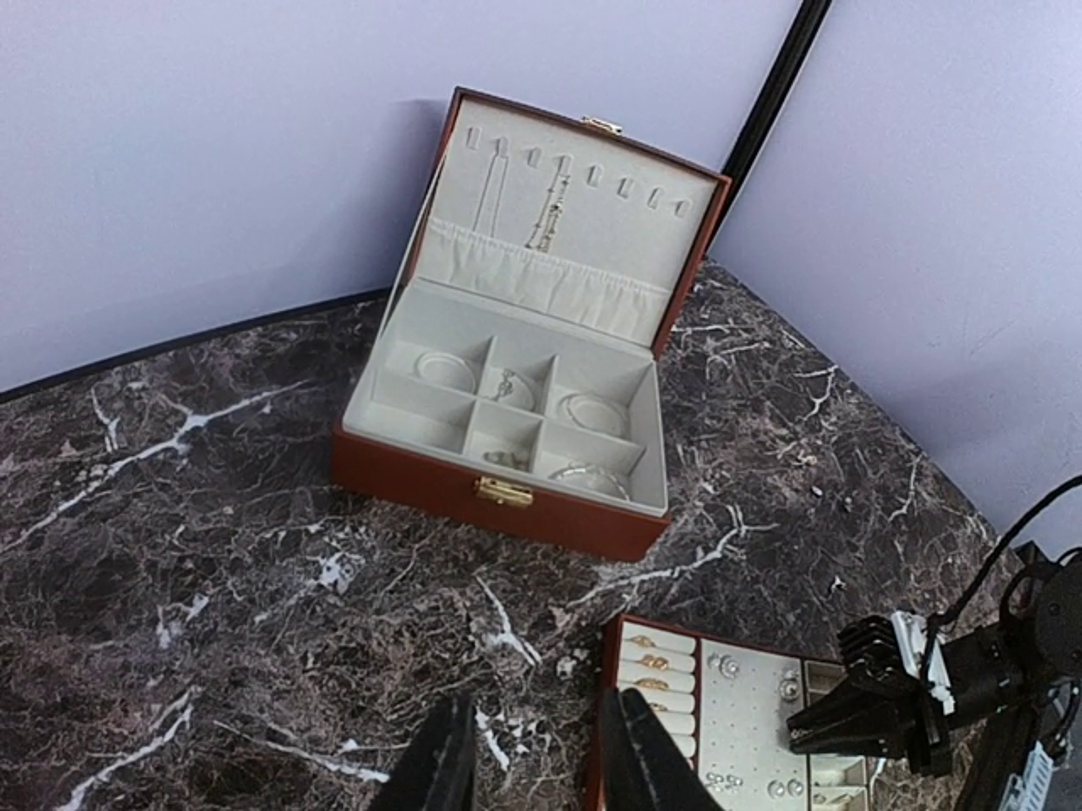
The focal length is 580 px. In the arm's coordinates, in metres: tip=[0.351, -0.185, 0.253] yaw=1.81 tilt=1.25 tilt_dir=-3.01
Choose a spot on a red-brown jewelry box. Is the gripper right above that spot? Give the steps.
Red-brown jewelry box: pixel (504, 413)
Where the gripper would land: below the image
Error right in the image ≈ 0.037 m
Error up in the image ≈ 0.286 m
Image right, in the arm's axes = (cos(yaw), sin(yaw)) = (cos(1.81), sin(1.81)) = (-0.237, 0.972)
Image up, in the arm's axes = (-sin(yaw), cos(yaw)) = (-0.972, -0.237)
Move = error right × image right + error up × image up = 0.037 × (-0.237, 0.972) + 0.286 × (-0.972, -0.237) = (-0.287, -0.032) m
New position = tip + move = (0.351, -0.185) + (-0.287, -0.032) = (0.064, -0.217) m
Length of the move = √((-0.287)² + (-0.032)²) = 0.289 m
Lined up (within 0.02 m)? 0.289 ≥ 0.02, so no
